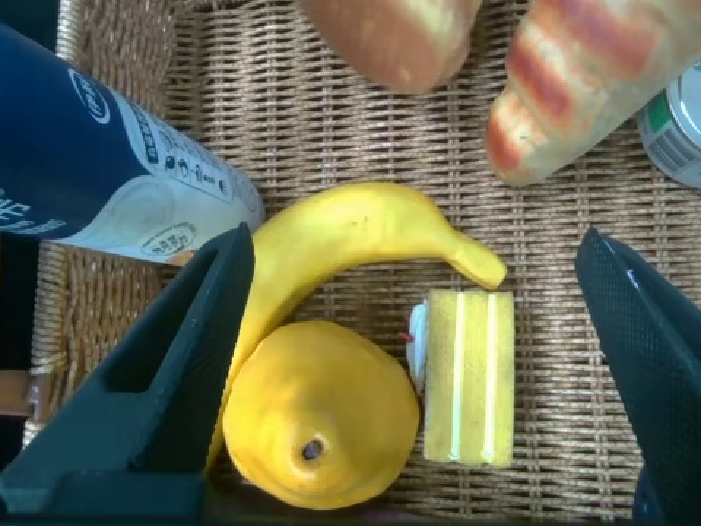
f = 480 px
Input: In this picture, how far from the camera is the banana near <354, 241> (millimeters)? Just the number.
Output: 187
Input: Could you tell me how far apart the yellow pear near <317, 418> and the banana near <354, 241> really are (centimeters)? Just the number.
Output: 7.6
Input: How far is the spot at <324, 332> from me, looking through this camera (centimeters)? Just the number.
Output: 17.4
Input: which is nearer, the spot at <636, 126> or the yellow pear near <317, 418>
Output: yellow pear near <317, 418>
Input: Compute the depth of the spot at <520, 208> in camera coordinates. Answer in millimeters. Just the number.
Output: 205
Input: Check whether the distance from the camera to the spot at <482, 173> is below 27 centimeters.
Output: Yes.
